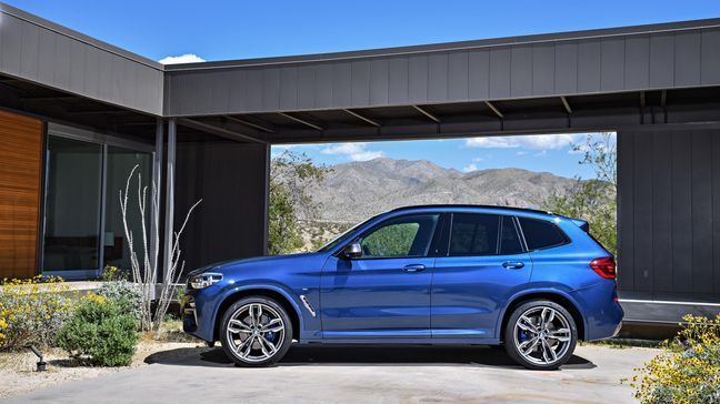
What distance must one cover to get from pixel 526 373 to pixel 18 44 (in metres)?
6.82

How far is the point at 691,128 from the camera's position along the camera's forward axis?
1210 cm

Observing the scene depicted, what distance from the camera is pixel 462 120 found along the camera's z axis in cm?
1324

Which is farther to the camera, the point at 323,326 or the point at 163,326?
the point at 163,326

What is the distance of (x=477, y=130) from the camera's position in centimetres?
1322

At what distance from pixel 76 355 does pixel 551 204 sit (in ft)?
64.8

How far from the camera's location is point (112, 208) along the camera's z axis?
1448 centimetres

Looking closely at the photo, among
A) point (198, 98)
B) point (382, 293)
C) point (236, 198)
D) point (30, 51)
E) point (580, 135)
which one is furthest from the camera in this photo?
point (580, 135)

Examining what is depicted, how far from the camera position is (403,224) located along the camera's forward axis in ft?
26.2

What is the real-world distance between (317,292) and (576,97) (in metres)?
5.80

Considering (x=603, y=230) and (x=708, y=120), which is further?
(x=603, y=230)

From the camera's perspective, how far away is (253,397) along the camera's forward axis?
5.95 meters

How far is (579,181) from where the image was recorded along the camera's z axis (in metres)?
21.2

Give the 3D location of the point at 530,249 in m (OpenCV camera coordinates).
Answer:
(1.71, 0.47, 7.67)

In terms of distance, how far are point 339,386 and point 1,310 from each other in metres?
3.96

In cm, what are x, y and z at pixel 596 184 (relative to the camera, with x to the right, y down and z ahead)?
(641, -47, 2078)

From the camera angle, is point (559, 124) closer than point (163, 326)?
No

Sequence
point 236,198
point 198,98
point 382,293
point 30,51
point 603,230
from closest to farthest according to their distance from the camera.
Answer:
point 382,293 < point 30,51 < point 198,98 < point 236,198 < point 603,230

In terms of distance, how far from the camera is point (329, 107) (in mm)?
10844

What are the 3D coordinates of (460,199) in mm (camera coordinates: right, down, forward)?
(6772, -187, 51562)

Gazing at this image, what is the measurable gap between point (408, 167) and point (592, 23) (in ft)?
66.3

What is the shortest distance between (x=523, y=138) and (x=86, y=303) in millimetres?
54951

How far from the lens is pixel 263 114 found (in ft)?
43.0
